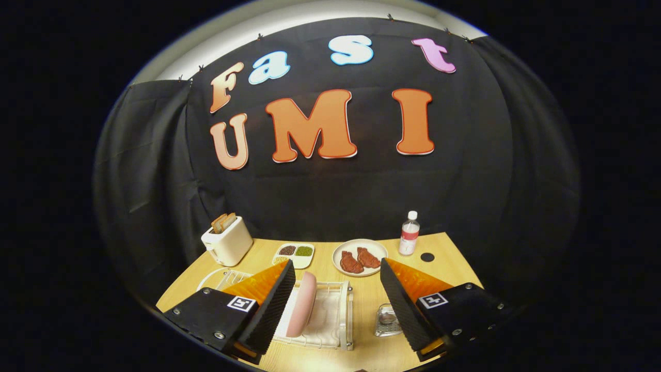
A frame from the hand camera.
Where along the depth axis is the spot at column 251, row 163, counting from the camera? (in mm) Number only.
692
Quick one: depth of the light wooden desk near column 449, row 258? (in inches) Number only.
17.8
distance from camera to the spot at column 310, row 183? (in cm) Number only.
67.4
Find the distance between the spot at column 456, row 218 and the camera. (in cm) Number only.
60.9
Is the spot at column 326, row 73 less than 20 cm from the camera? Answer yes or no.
No
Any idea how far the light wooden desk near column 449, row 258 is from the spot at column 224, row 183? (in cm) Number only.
110.5
